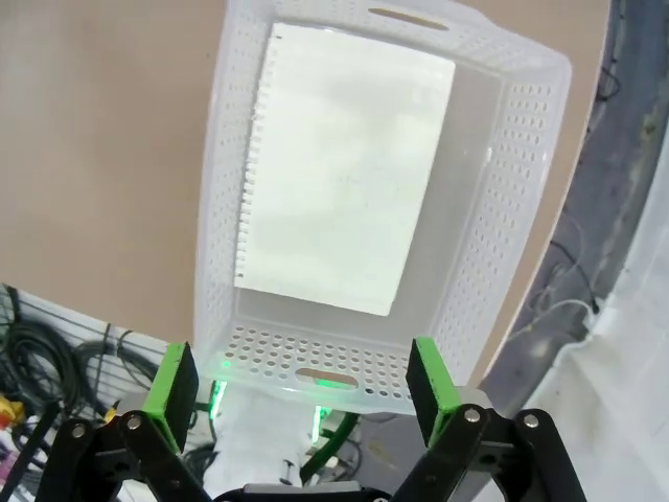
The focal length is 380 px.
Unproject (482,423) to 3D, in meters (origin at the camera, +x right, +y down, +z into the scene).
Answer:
(0.039, 0.044, 0.090)

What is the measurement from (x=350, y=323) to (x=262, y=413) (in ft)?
0.592

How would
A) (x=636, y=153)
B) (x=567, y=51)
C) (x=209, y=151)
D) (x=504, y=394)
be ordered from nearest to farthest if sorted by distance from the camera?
(x=209, y=151) → (x=567, y=51) → (x=636, y=153) → (x=504, y=394)

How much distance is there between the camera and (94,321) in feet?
1.712

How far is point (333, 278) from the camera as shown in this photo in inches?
12.80

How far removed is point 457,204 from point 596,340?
1350 mm

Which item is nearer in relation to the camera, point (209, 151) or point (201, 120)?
point (209, 151)

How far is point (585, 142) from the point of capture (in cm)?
108.6

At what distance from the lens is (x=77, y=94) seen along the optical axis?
0.862 feet

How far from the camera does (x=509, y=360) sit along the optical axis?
1418 mm

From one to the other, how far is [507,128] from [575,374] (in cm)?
141.4

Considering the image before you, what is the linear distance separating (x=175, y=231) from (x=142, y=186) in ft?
0.163

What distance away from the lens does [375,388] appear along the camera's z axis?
0.304 metres

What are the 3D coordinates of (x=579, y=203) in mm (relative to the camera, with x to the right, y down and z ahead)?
(886, -201, 1167)

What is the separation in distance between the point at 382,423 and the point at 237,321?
4.587 feet

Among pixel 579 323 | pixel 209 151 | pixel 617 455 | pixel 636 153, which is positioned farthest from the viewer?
pixel 579 323

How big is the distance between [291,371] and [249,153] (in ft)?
0.586

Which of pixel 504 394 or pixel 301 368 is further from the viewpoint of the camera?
pixel 504 394

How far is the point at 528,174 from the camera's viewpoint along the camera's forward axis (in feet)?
0.742

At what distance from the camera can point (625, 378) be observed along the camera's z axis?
39.60 inches

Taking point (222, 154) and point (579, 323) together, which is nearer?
point (222, 154)

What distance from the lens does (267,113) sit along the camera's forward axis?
270mm

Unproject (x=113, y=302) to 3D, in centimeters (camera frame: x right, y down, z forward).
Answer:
(-22.8, 4.5, 34.4)
